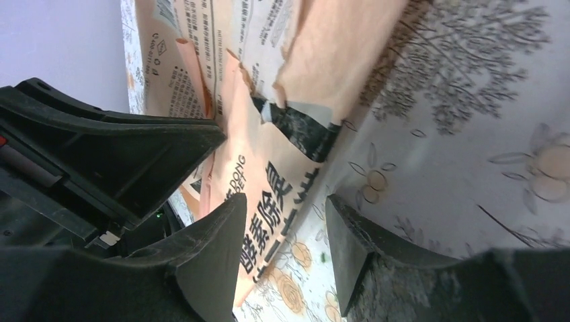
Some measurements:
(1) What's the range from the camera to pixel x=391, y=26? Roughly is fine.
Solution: ~0.09 metres.
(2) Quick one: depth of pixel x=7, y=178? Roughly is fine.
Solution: ~0.15 metres.
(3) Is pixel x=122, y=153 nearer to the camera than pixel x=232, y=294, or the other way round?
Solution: Pixel x=232, y=294.
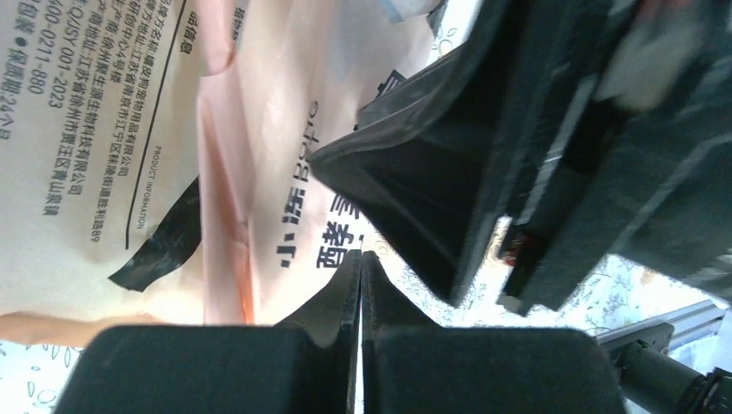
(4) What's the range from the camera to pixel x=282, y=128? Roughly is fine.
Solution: ~0.15 metres.
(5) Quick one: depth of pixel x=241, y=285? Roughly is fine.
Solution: ~0.15 metres.
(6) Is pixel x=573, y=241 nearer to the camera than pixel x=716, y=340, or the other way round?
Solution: Pixel x=573, y=241.
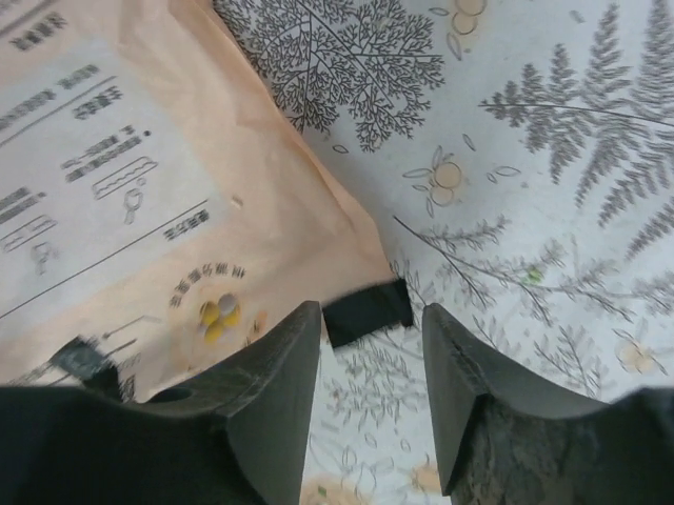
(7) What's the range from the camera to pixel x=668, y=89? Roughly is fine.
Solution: ~0.15 metres.
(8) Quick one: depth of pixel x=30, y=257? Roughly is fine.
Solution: ~0.19 metres.
